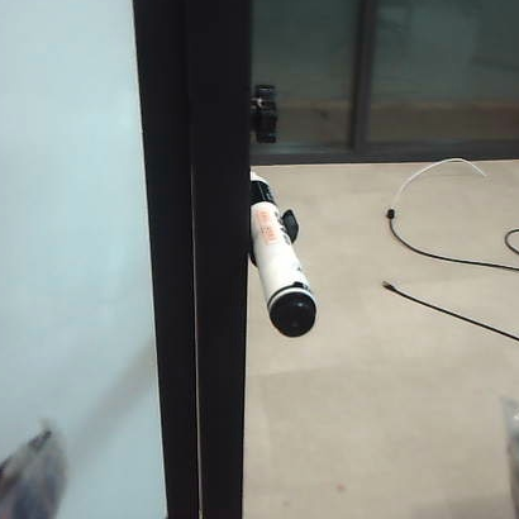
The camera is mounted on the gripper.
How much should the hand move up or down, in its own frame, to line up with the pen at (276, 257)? 3.9 cm down
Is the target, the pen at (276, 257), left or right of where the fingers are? left
